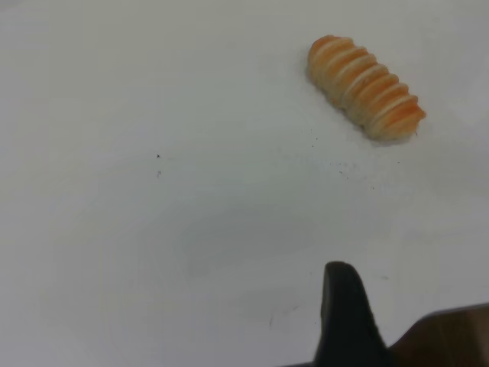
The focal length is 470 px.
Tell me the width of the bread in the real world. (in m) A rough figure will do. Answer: 0.06 meters
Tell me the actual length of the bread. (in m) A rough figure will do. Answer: 0.15 meters
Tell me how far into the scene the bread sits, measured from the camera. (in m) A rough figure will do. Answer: 0.47 meters
